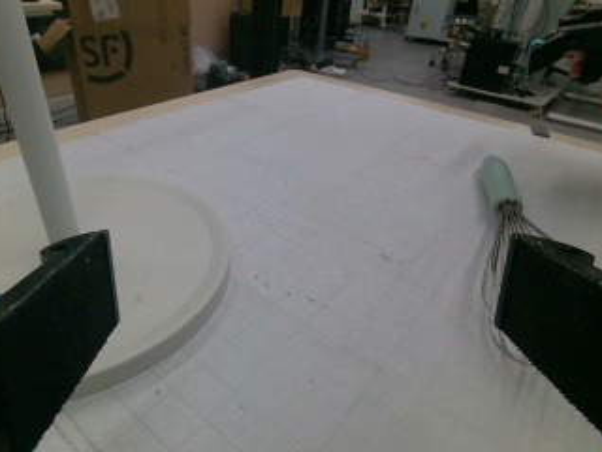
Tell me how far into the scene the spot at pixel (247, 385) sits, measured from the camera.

7.8 in

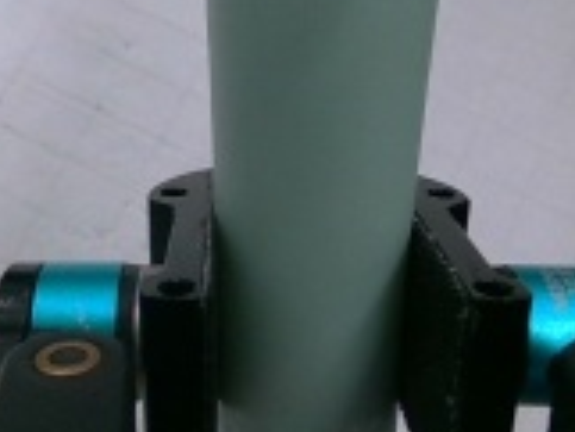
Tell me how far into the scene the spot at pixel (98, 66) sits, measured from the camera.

10.3 in

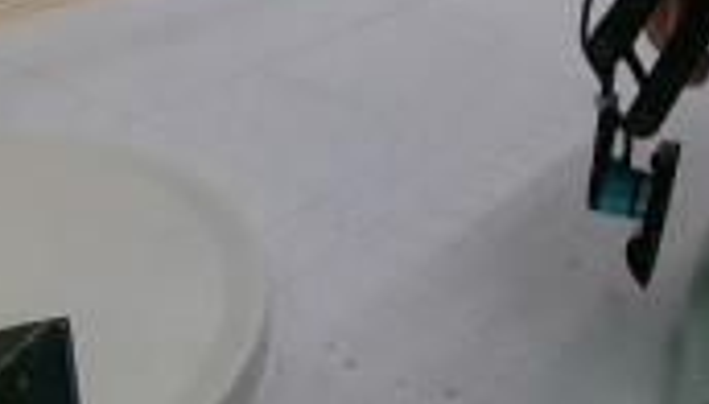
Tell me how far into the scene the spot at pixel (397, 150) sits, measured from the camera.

14.5 in

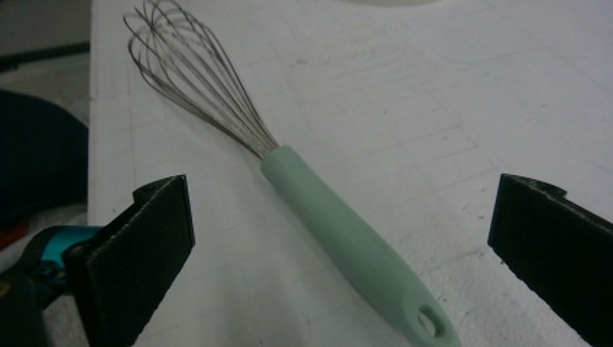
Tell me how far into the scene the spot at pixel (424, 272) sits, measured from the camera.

6.3 in

